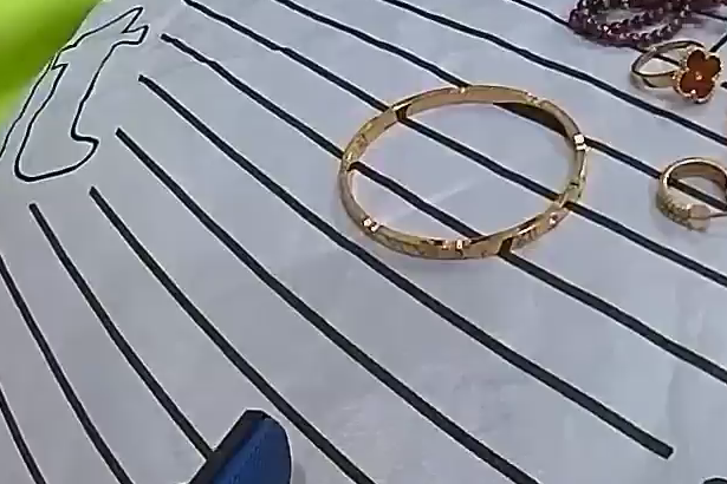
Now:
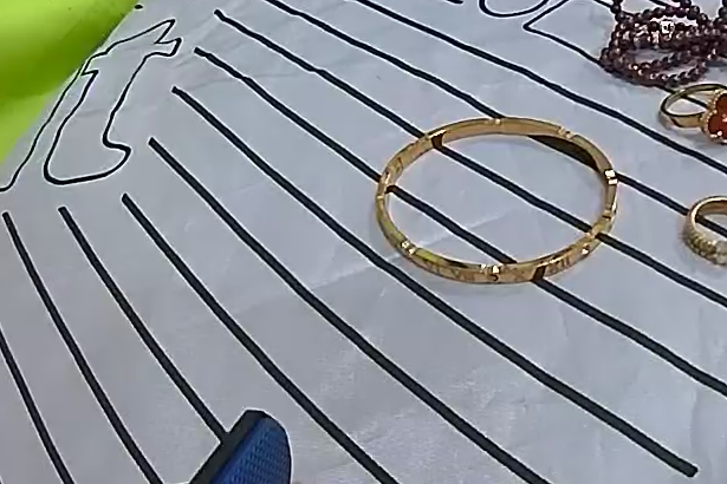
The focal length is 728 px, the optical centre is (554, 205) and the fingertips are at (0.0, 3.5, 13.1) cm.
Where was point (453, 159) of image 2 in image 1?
[418, 132]
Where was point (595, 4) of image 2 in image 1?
out of view
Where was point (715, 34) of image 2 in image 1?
out of view
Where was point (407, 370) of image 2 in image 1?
[371, 354]
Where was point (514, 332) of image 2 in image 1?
[482, 310]
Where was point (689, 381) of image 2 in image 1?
[666, 356]
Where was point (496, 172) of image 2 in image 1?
[462, 143]
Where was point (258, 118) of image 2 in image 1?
[223, 101]
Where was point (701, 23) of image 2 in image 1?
out of view
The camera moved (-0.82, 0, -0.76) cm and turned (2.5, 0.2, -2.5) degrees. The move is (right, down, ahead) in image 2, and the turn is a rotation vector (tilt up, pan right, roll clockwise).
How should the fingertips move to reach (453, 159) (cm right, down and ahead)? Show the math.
Match in image 1: (418, 132)
Lens distortion: small
With the camera's turn undone = (418, 132) rotated by (-2.5, -0.2, 2.5) degrees = (418, 158)
Disparity in x = 418 - 453 = -35 px
Pixels from centre = 418 - 554 = -136 px
Depth = (focal length * move right - pixels from centre * move ahead) / disparity = (728 * (-0.82) - (-136) * (-0.76)) / (-35) = (-596.96 - 103.36) / (-35) = -700.32 / (-35) = 20.0 cm
Right of the camera = (x - centre x) * depth / focal length = (453 - 554) * 20.0 / 728 = -2.8 cm
Down from the camera = (y - centre y) * depth / focal length = (159 - 205) * 20.0 / 728 = -1.3 cm
Offset = (right, down, depth) - fingertips = (-2.8, -1.3, 20.0) - (0.0, 3.5, 13.1) = (-2.8, -4.8, 6.9) cm
If I closed now, would that point be between the fingertips? no
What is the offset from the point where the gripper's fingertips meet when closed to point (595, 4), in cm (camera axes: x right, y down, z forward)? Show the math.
Match in image 1: out of view, so can't triangulate
Estimated depth: about 24.4 cm
Right of the camera: about 1.4 cm
Down from the camera: about -6.9 cm
Offset = (right, down, depth) - fingertips = (1.4, -6.9, 24.4) - (0.0, 3.5, 13.1) = (1.4, -10.4, 11.3) cm
If I closed now, would that point be between the fingertips? no
